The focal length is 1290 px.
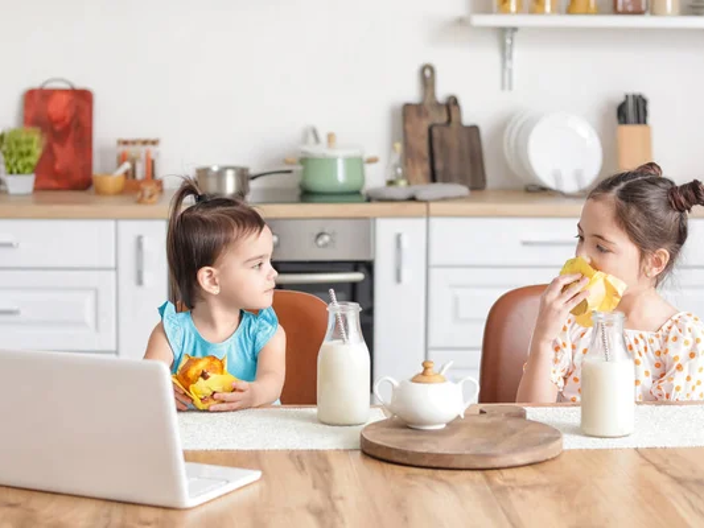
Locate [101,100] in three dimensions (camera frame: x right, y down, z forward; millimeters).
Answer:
(-822, -534, 4212)

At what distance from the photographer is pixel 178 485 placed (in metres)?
1.43

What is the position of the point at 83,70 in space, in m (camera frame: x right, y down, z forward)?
(-0.88, -0.63, 4.20)

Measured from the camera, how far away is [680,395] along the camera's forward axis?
83.3 inches

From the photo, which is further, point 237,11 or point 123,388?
point 237,11

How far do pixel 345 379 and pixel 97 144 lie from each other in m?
2.63

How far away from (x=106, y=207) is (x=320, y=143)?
0.85 meters

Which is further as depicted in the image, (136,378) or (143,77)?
(143,77)

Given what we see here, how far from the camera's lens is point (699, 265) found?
3737mm

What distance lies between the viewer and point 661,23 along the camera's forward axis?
4014mm

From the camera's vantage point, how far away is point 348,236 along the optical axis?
369 cm

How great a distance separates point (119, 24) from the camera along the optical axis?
13.7 ft

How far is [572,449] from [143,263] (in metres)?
2.17

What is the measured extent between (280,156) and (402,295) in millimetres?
787

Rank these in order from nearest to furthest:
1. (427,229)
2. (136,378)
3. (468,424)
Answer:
(136,378)
(468,424)
(427,229)

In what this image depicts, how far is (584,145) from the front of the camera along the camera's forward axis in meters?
4.13

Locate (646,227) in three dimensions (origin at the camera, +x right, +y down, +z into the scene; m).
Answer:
(0.51, -0.06, 2.23)

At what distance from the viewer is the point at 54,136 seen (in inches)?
165

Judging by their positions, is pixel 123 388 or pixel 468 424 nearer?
pixel 123 388

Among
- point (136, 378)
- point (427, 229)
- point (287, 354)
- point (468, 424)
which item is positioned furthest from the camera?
point (427, 229)

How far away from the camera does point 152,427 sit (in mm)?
1428

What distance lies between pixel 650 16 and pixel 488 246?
975 millimetres

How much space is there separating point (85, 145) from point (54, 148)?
99 millimetres
